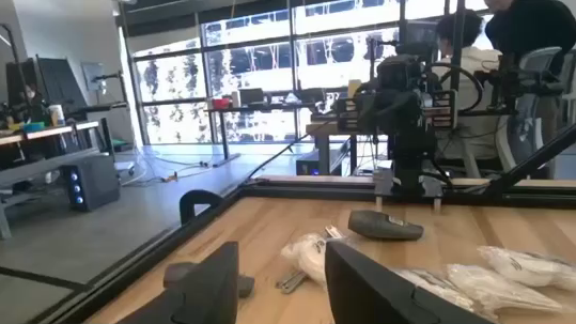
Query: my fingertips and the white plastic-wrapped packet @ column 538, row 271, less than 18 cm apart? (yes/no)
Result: no
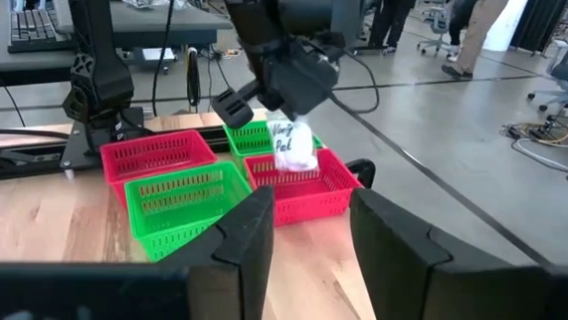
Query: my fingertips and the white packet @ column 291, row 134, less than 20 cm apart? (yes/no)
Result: no
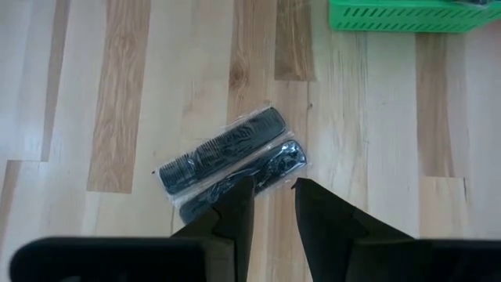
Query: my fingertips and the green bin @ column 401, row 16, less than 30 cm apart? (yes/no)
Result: yes
